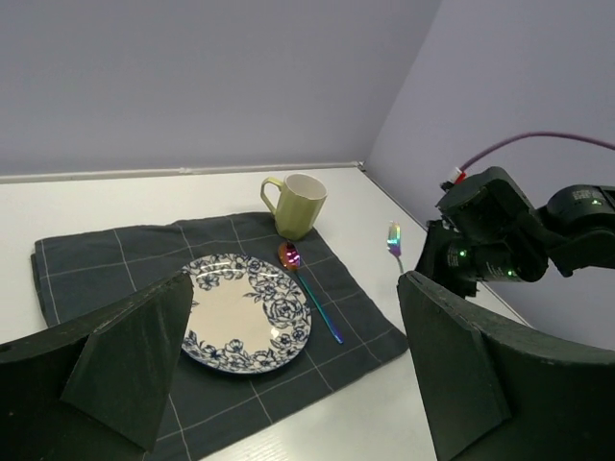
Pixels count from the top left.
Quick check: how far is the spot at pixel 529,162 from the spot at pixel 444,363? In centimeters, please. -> 81.0 cm
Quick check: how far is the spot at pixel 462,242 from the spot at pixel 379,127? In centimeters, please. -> 69.2 cm
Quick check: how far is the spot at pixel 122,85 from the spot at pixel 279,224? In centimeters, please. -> 35.8 cm
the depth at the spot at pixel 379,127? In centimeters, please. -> 105.5 cm
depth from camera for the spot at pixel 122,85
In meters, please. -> 0.633 m
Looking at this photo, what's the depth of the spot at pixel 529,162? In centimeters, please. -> 77.1 cm
